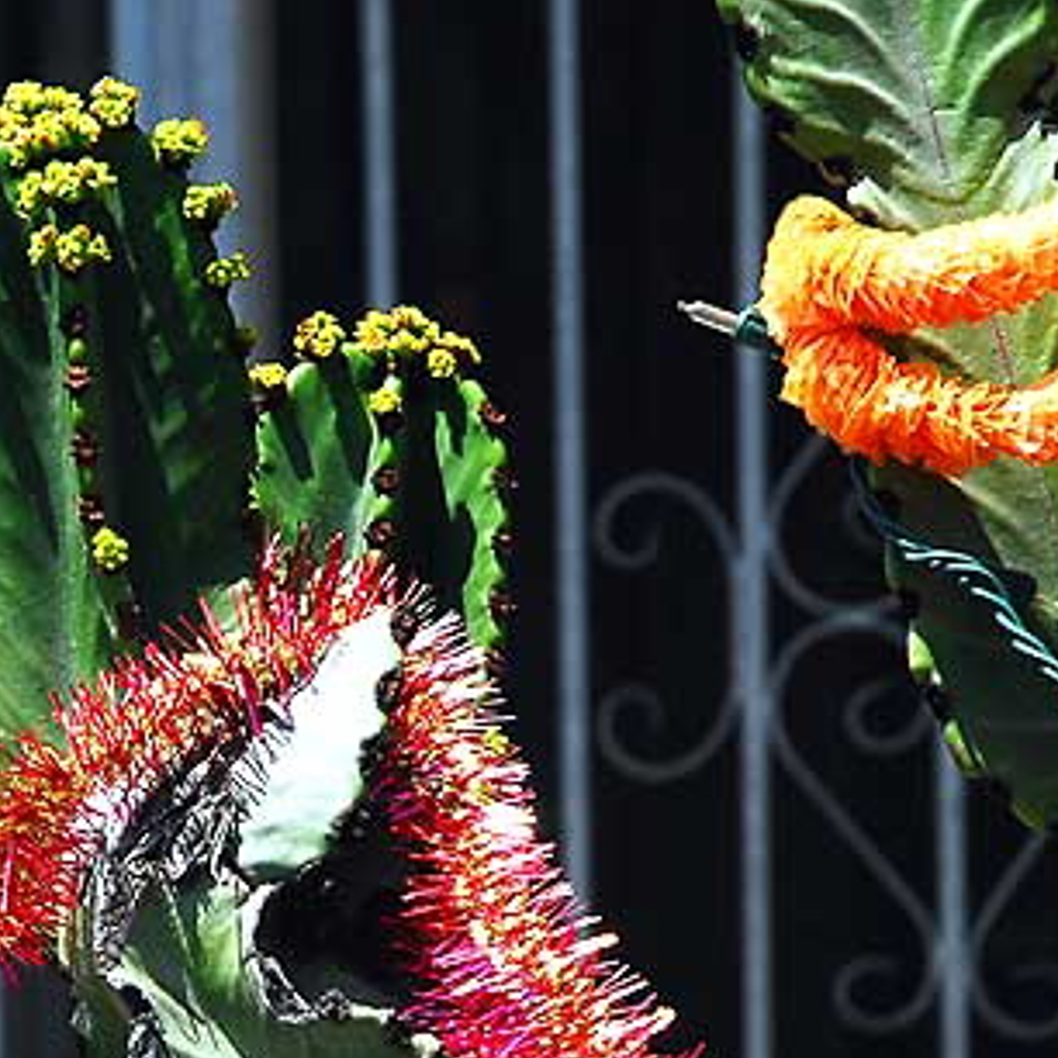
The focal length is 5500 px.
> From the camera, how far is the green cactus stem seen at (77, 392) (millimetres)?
approximately 1581 mm
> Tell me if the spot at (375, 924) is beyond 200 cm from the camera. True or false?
false
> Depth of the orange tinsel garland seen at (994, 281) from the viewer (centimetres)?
approximately 146.9 cm
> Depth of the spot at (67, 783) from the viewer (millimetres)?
approximately 1516 mm
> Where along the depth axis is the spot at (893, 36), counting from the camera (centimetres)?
approximately 152.4 cm
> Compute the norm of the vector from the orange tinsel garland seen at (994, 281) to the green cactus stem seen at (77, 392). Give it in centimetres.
approximately 28.6 cm
